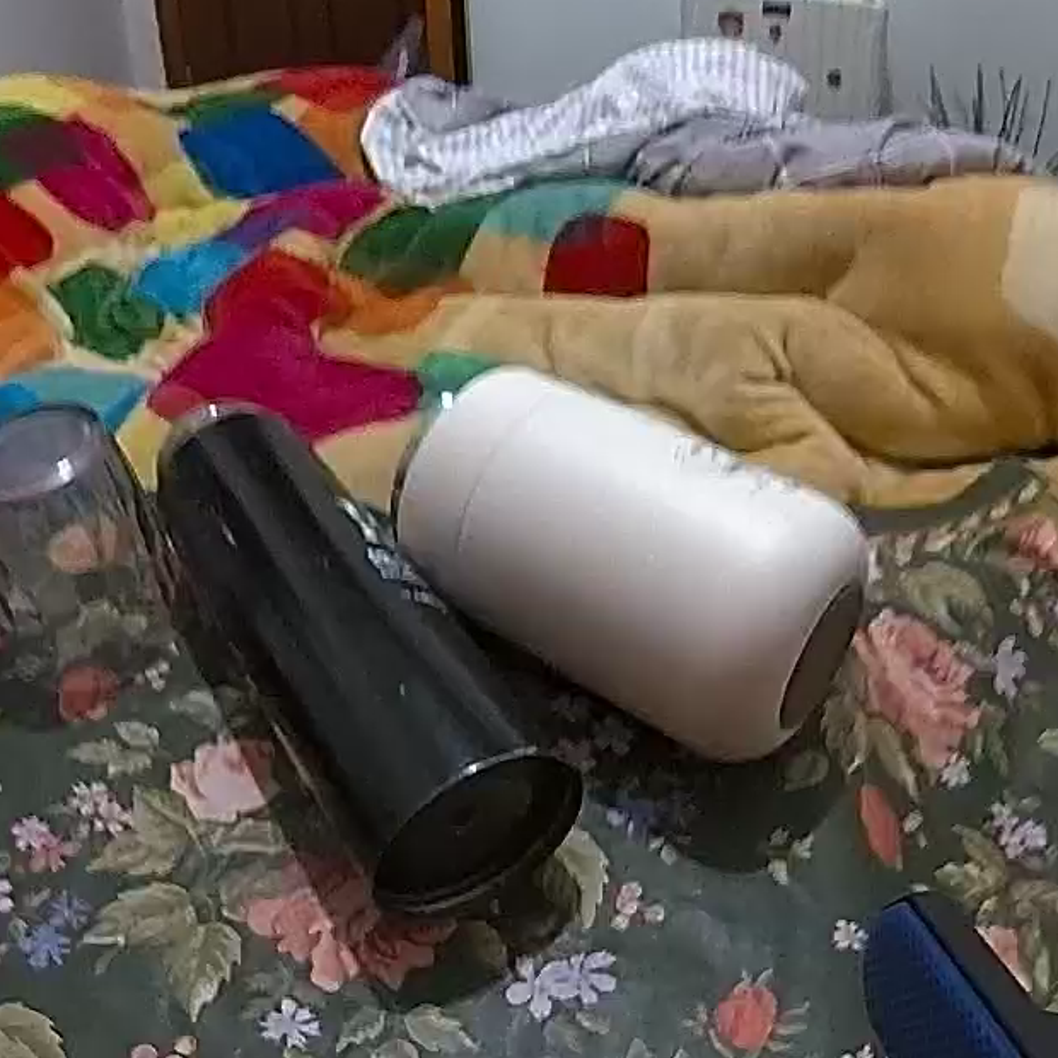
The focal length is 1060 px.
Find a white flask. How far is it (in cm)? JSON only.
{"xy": [678, 577], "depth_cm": 27.7}
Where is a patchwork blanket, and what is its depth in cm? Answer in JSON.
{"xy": [41, 238], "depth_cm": 82.1}
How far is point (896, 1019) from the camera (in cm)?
10.6
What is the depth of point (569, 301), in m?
0.717
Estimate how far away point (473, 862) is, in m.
0.285
